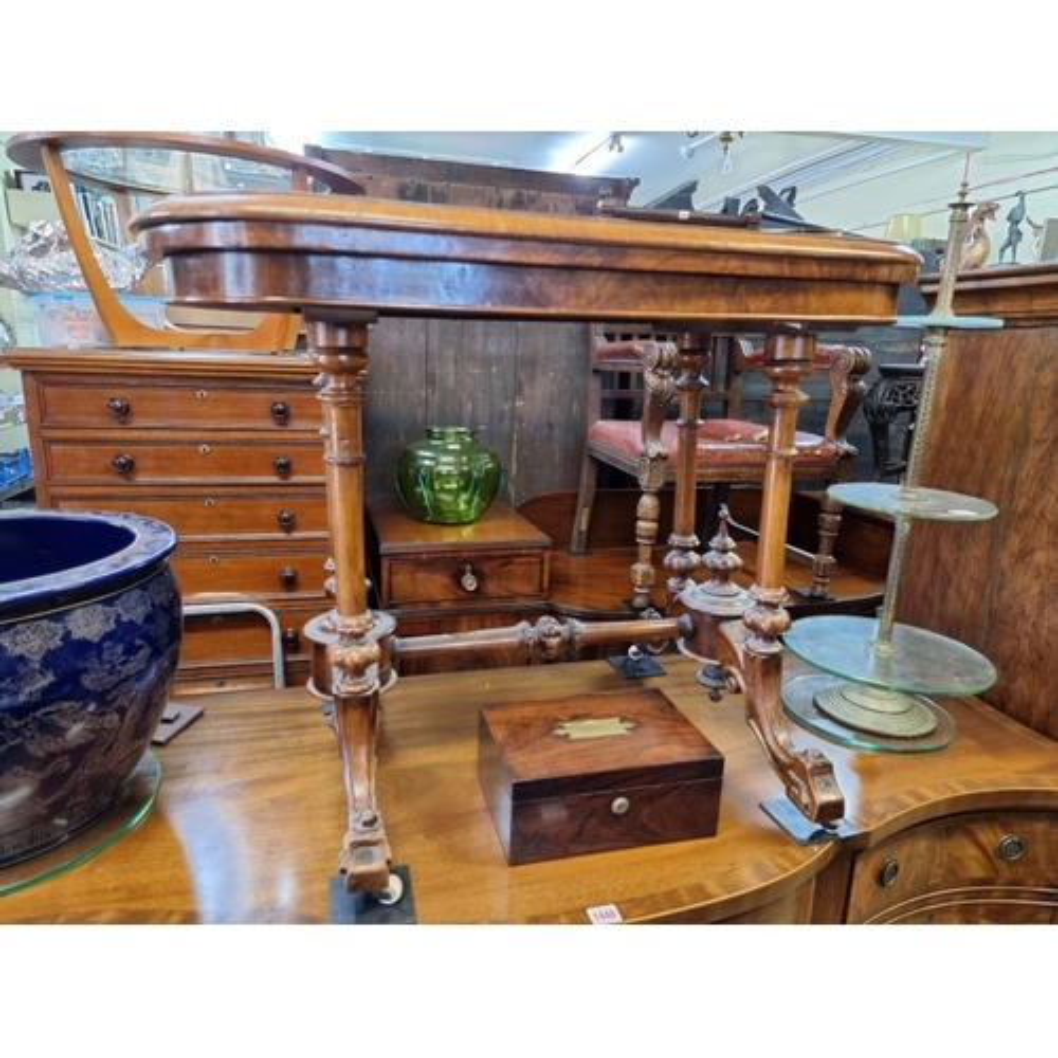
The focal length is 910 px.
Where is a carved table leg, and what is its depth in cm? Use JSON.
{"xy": [348, 587], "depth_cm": 103.5}
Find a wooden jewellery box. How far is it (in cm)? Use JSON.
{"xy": [595, 775], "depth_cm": 105.4}
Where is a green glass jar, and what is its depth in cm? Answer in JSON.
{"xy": [447, 477], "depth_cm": 184.7}
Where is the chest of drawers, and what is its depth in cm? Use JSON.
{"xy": [199, 485], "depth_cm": 156.6}
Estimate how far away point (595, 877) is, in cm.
104.1
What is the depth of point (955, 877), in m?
1.222
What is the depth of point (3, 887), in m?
0.991
